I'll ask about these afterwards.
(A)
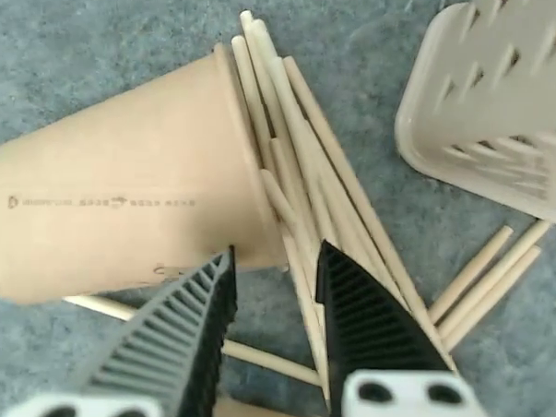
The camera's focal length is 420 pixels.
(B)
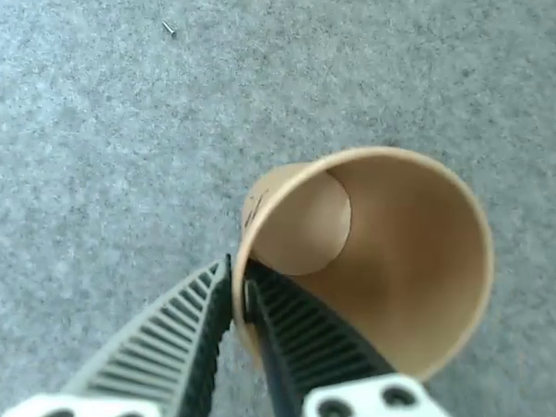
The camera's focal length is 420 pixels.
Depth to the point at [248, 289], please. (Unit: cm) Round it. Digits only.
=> 12
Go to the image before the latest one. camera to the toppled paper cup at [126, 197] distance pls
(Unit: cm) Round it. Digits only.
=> 11
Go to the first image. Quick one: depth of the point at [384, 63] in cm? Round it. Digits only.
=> 17
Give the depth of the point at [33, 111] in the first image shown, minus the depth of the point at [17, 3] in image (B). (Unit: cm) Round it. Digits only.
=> -3
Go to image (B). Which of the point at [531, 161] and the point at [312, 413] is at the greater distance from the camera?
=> point at [531, 161]
